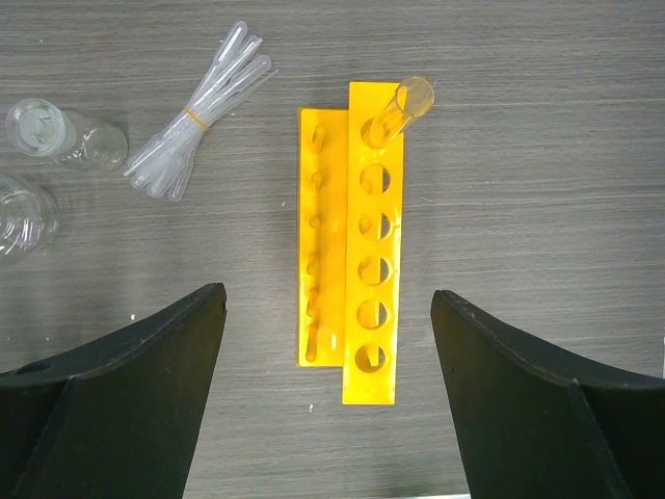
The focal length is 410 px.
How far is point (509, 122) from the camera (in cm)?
37.5
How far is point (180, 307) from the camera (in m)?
0.12
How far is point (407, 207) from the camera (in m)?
0.38
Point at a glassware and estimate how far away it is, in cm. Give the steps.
Pixel: (77, 140)
Edge pixels: (8, 118), (126, 157)
Span in pixels = sqrt((126 - 8)^2 + (157 - 118)^2) = 124 px
Physical span: about 9.2 cm
Distance from the camera = focal length * physical span / span in pixels = 410 * 9.2 / 124 = 30.4 cm
